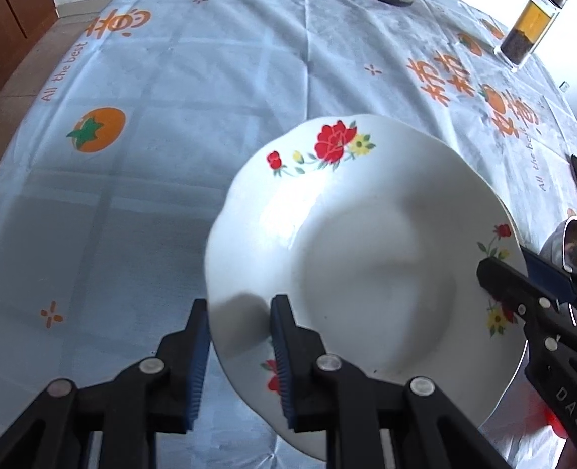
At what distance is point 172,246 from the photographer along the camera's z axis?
0.204 meters

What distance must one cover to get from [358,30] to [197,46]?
212 mm

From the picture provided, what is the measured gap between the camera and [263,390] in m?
0.107

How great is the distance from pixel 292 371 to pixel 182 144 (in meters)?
0.210

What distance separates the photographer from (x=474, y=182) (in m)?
0.163

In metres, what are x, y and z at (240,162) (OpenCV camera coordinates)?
(-0.037, -0.057, 0.236)

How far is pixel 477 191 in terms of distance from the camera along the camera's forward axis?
162mm

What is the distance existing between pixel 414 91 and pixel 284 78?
0.153 meters

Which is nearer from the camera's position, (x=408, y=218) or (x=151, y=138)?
(x=408, y=218)

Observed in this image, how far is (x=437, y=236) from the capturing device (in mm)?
169

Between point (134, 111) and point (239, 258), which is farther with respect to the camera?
point (134, 111)

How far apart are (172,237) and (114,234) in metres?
0.045

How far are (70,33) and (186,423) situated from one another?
91.16 inches

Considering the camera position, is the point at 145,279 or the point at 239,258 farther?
the point at 145,279

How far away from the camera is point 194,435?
16.4 cm

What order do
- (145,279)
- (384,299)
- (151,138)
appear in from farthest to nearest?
(151,138)
(145,279)
(384,299)

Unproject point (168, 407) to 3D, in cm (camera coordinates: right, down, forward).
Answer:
(-2.8, 4.3, 6.3)

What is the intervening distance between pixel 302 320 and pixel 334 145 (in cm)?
9.1

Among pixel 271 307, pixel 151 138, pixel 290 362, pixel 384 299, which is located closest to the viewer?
pixel 290 362

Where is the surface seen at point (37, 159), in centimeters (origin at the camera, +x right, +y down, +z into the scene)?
(-22.5, -6.9, 20.4)

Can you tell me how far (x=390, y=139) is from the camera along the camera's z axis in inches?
6.48

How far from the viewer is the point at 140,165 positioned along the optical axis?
22.0cm

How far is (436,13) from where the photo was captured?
0.424 metres
